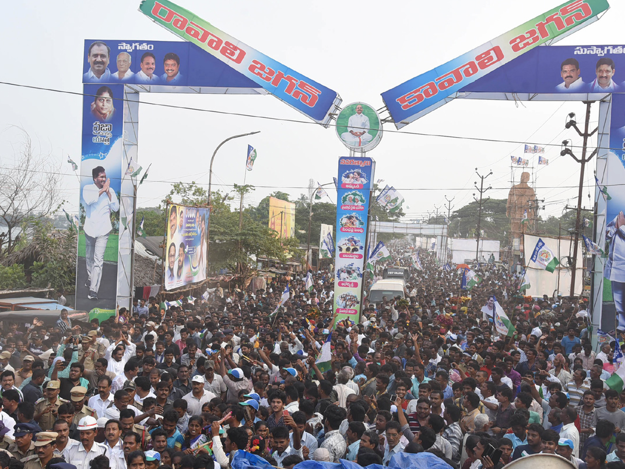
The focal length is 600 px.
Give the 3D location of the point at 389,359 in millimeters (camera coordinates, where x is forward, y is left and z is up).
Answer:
(9049, -1161, -1895)

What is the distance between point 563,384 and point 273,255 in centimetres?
1905

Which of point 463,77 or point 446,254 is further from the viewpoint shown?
point 446,254

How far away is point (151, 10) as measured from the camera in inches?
605

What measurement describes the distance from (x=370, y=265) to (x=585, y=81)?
23.7ft

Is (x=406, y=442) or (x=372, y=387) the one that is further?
(x=372, y=387)

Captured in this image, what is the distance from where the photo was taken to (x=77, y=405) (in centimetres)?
608

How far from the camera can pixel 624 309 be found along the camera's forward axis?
15.1m

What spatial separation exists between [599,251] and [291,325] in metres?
8.27

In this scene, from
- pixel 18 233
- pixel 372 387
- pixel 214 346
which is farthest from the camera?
pixel 18 233

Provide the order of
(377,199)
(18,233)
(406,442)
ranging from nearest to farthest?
(406,442), (377,199), (18,233)

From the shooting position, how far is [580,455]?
6.89 metres

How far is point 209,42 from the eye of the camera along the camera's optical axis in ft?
50.2

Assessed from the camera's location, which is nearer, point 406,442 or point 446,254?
point 406,442

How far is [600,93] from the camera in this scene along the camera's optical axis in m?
15.0

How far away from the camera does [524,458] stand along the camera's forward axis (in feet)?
11.4

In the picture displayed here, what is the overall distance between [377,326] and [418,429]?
9469 millimetres

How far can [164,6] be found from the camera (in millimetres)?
15309

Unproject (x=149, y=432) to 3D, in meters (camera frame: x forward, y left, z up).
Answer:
(5.95, 1.64, -1.99)

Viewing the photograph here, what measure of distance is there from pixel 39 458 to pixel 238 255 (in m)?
20.3

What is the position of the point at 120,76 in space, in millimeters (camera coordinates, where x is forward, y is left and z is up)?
(15638, 5054, 4148)

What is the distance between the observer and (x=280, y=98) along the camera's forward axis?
15251 mm

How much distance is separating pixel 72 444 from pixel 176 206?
12.6 meters
